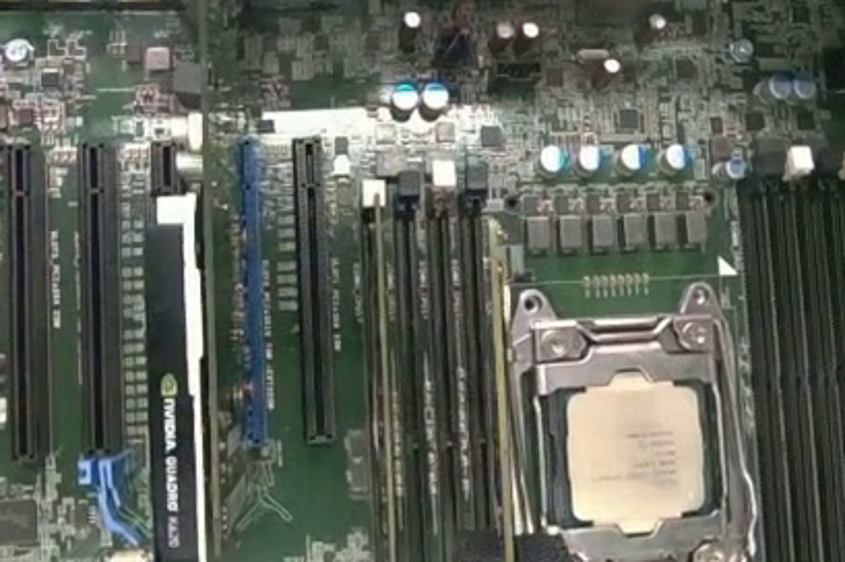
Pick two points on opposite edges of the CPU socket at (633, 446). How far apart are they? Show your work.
Actual span ≈ 7.4 cm
Edge pixels: (517, 451), (744, 442)
Apparent span = √((744 − 517)² + (451 − 442)²) = 227 px
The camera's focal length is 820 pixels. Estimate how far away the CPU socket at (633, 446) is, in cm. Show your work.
Depth = focal length × actual span / apparent span = 820 × 7.4 / 227 = 26.7 cm
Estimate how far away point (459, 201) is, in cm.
25.1
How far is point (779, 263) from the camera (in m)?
0.268
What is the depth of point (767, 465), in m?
0.262
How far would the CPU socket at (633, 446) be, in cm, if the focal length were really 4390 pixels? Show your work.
Depth = focal length × actual span / apparent span = 4390 × 7.4 / 227 = 143.1 cm
